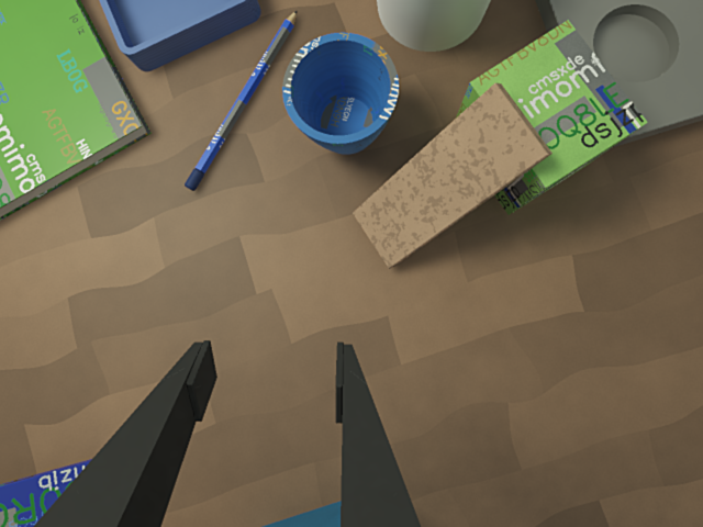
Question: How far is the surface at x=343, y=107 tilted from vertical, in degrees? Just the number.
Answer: 90

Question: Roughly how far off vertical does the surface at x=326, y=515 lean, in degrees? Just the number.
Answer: 0

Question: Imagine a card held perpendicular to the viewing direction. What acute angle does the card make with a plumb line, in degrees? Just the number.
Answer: 83

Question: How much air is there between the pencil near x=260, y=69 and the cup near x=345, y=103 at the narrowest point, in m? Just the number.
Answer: 0.040

